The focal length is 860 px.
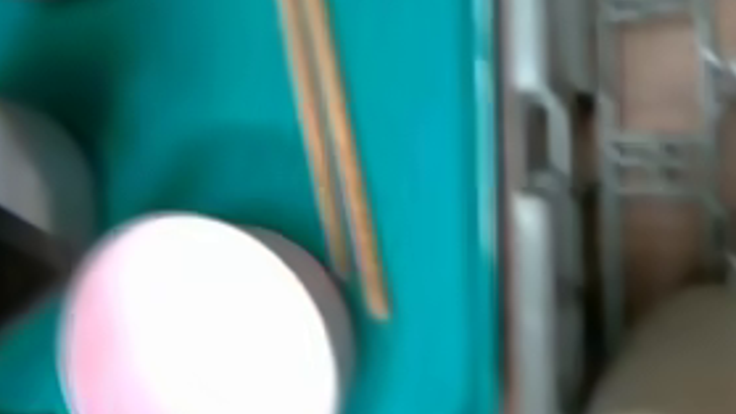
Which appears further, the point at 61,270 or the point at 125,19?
the point at 125,19

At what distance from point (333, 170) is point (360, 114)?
0.084 ft

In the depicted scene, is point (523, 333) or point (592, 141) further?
point (592, 141)

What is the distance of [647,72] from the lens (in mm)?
305

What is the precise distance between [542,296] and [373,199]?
0.14 m

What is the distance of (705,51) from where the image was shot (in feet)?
0.95

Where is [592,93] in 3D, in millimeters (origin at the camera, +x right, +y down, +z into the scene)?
(82, -41, 304)

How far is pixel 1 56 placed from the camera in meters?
0.43

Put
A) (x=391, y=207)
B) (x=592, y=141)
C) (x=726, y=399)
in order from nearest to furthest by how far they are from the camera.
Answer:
1. (x=726, y=399)
2. (x=592, y=141)
3. (x=391, y=207)

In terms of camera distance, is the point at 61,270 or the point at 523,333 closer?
the point at 523,333

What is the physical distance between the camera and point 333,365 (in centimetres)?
31.9

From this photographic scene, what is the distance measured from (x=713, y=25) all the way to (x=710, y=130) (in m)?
0.04

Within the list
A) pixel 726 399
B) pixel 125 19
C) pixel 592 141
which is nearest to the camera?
pixel 726 399

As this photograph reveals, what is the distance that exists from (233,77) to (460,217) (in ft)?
0.38

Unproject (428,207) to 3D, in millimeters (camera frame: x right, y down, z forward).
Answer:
(26, 0, 348)

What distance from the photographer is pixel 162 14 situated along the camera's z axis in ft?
1.28

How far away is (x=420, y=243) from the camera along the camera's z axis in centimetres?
35.1

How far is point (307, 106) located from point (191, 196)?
0.07 meters

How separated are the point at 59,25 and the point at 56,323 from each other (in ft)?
0.46

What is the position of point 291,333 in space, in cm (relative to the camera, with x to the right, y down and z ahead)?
(-3.0, 5.2, 36.6)

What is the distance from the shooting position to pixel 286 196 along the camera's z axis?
0.37 meters

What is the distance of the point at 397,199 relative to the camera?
13.89 inches

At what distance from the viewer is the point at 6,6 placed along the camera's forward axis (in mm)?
424
